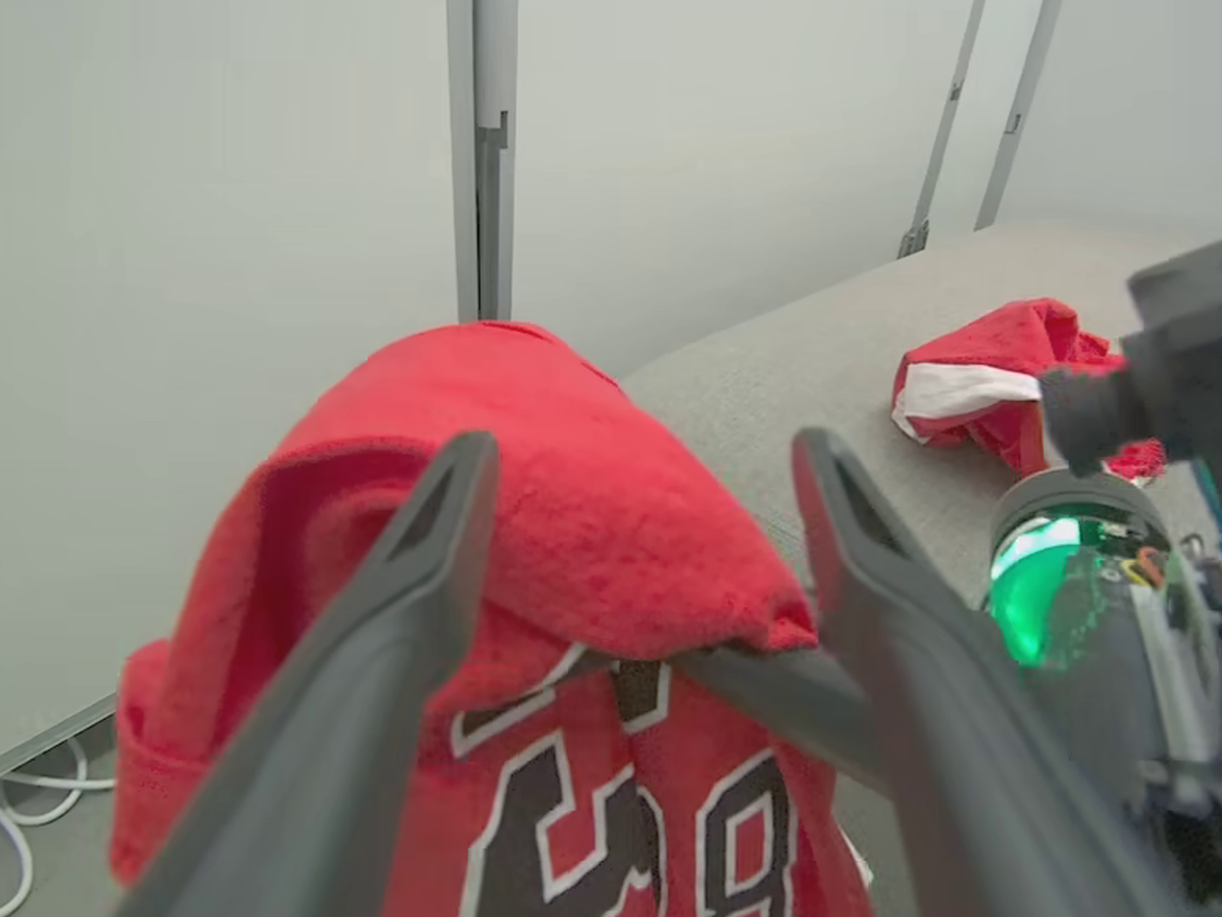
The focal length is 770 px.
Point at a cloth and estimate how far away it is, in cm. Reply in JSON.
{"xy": [963, 393], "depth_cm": 45.0}
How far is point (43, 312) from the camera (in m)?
0.480
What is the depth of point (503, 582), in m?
0.112
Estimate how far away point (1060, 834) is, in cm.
5.0
